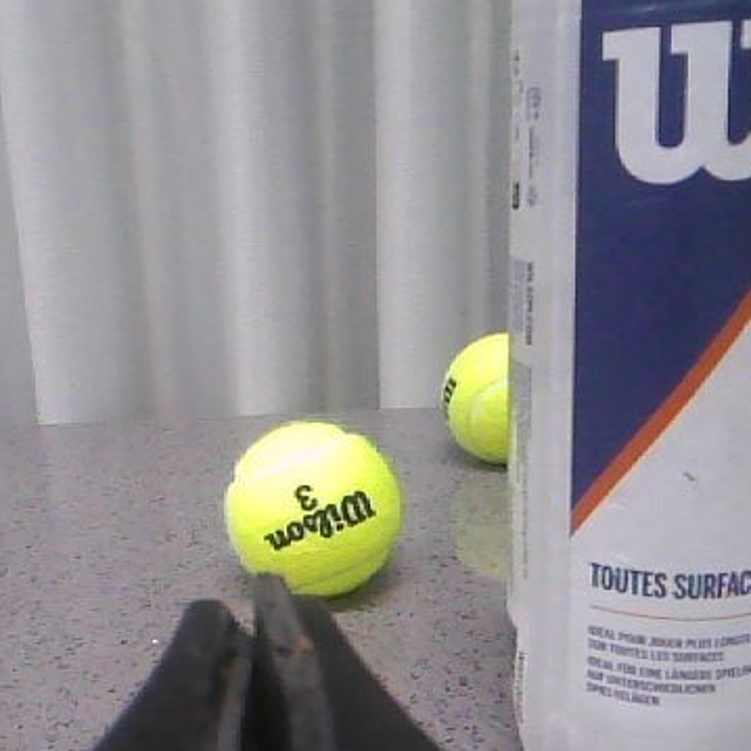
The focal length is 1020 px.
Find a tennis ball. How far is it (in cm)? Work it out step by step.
Position in the image: (314, 494)
Opposite edges: (234, 473), (394, 542)
Apparent span = √((394 - 234)² + (542 - 473)²) = 174 px
Physical span ≈ 6.6 cm
Depth = focal length × physical span / apparent span = 1020 × 6.6 / 174 = 38.7 cm
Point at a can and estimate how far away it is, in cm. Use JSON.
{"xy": [680, 103], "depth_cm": 20.7}
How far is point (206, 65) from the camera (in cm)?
63.2
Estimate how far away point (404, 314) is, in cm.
66.3
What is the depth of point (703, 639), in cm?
23.8
